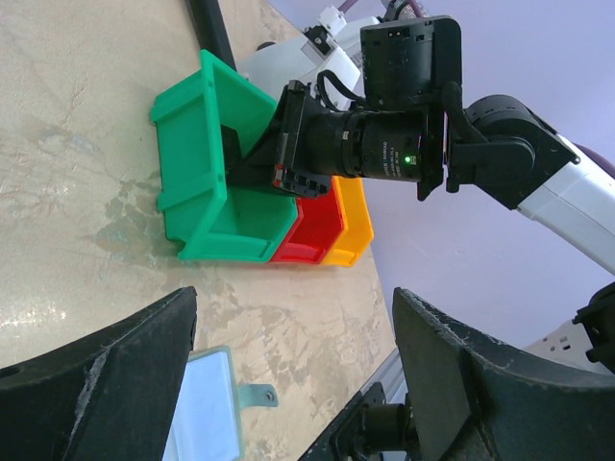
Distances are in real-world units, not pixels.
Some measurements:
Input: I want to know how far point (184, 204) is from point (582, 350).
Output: Approximately 16.1 in.
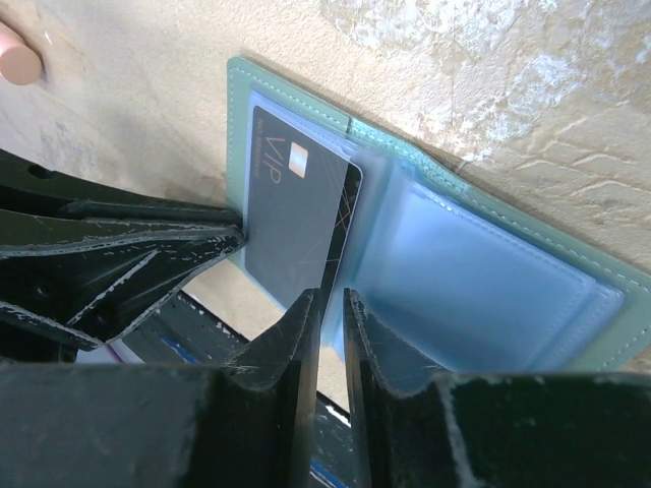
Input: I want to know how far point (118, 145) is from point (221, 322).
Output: Approximately 5.0 in.
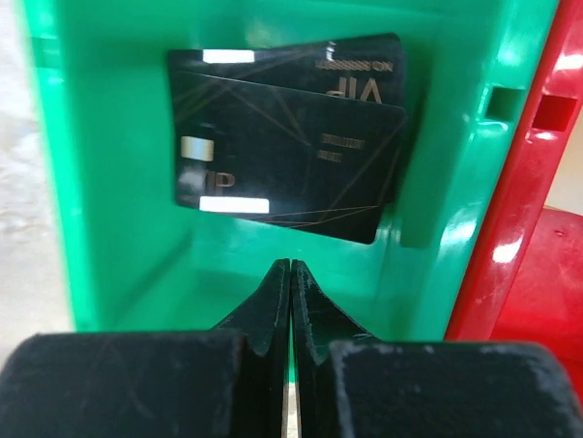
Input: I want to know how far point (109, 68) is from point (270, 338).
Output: Approximately 3.6 in.
